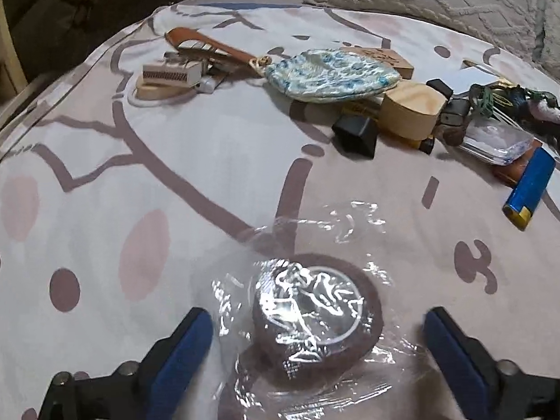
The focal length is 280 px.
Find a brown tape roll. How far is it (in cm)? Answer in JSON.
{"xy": [316, 321], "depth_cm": 10.3}
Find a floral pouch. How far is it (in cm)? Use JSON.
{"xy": [331, 75], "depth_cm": 19.5}
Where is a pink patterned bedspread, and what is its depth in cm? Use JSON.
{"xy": [94, 177], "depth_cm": 13.8}
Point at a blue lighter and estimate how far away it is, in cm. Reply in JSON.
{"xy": [531, 184], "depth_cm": 16.1}
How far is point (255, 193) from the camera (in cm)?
14.8
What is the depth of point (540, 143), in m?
0.207
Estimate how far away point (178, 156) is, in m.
0.157
